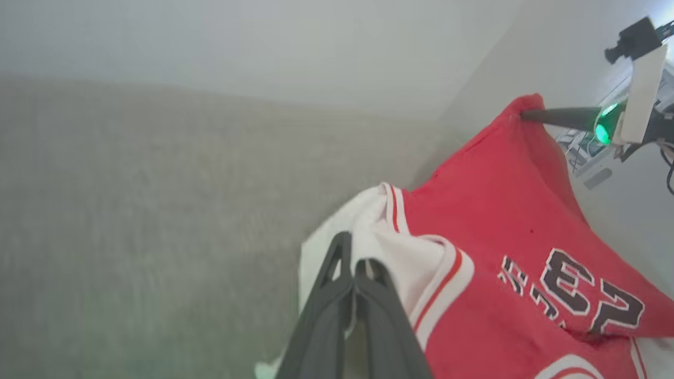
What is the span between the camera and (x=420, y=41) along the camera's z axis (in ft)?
1.561

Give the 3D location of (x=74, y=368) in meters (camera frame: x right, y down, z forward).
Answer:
(-0.107, 0.073, 0.124)

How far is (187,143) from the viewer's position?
0.766 feet

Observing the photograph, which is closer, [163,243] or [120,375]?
[120,375]

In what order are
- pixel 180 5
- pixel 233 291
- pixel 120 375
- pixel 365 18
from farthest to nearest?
1. pixel 365 18
2. pixel 180 5
3. pixel 233 291
4. pixel 120 375

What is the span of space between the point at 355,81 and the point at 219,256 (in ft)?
1.242

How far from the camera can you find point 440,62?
52.5 cm

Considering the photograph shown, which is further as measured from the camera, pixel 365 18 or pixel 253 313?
pixel 365 18

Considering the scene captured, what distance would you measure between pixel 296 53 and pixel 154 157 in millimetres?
257

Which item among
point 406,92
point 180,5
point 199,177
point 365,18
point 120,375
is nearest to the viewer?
point 120,375

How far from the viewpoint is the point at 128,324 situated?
141 millimetres

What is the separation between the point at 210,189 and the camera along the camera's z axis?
21.0 centimetres

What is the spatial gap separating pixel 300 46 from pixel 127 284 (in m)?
0.343

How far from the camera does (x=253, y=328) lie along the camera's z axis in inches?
6.20

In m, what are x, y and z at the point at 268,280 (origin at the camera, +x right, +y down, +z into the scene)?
(-0.039, 0.053, 0.178)

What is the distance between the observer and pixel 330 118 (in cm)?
33.9

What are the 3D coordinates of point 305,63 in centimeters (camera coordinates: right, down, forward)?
(-4.3, -17.3, 41.9)

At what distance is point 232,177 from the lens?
224 millimetres

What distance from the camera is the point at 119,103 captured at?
241 mm

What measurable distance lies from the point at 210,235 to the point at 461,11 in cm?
50.2

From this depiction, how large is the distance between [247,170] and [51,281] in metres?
0.126

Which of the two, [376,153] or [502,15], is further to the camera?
[502,15]

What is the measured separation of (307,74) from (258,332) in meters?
0.363
